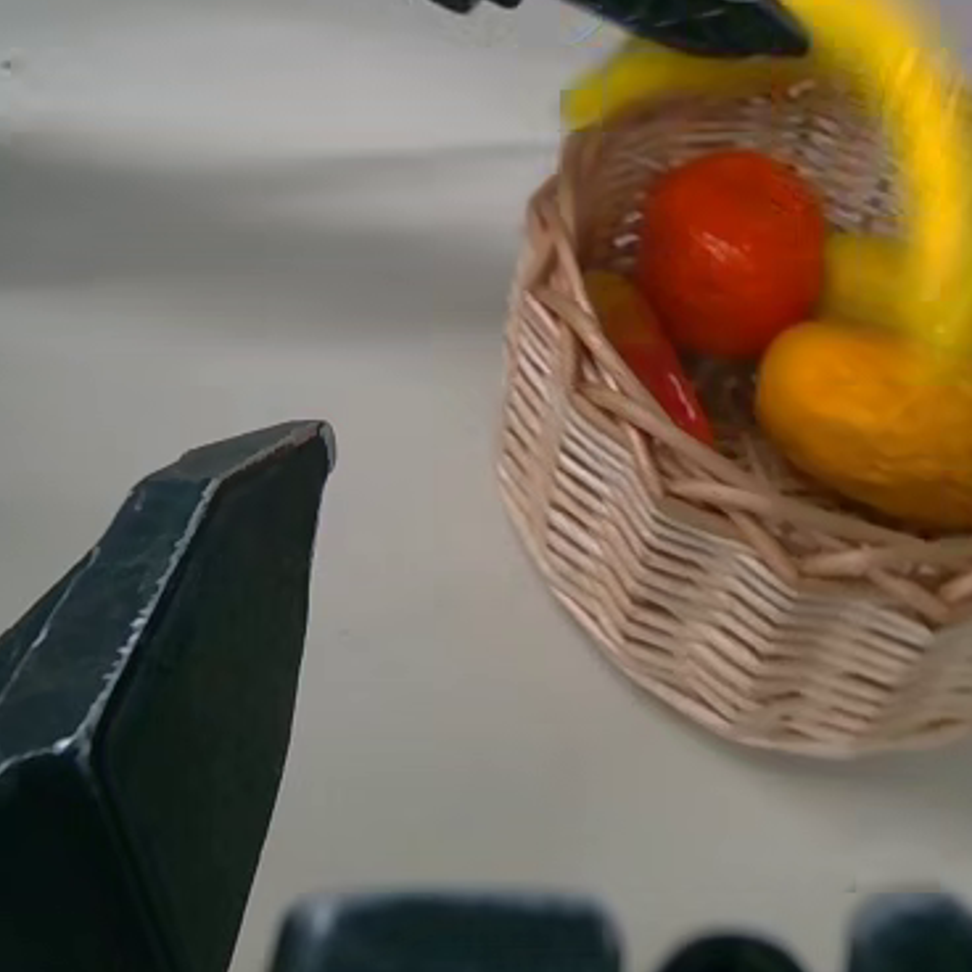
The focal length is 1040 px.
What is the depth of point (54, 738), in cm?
5.6
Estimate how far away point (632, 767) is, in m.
0.281
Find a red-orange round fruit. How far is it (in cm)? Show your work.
Position in the image: (735, 225)
Endpoints: (730, 151), (730, 357)
Span in pixels = 357 - 151 = 206 px
Physical span ≈ 6.8 cm
Depth = focal length × physical span / span in pixels = 1040 × 6.8 / 206 = 34.3 cm
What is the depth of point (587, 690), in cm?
29.2
